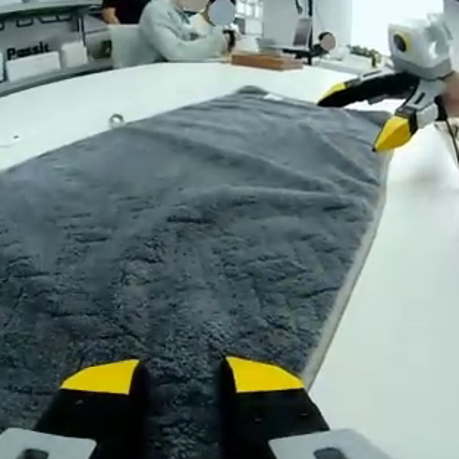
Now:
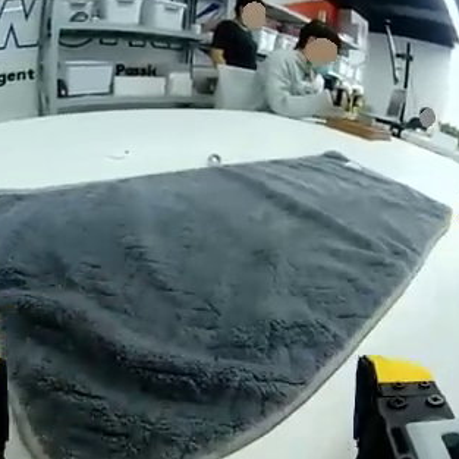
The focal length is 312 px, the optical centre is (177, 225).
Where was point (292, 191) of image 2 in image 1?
[212, 137]
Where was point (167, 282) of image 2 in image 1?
[61, 302]
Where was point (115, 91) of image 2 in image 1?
[9, 77]
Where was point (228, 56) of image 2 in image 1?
[121, 15]
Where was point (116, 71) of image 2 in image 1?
[7, 56]
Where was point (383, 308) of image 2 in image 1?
[355, 268]
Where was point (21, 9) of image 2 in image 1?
out of view
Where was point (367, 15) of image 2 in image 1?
out of view
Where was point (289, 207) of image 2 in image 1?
[211, 157]
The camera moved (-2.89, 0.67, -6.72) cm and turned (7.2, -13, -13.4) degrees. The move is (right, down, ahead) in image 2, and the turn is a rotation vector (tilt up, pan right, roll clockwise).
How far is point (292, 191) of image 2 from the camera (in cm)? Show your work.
Match in image 1: (212, 137)
Lens distortion: too large to triangulate
Depth ≈ 41.6 cm
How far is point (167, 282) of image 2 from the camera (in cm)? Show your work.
Match in image 1: (61, 302)
Lens distortion: too large to triangulate
Depth ≈ 22.4 cm
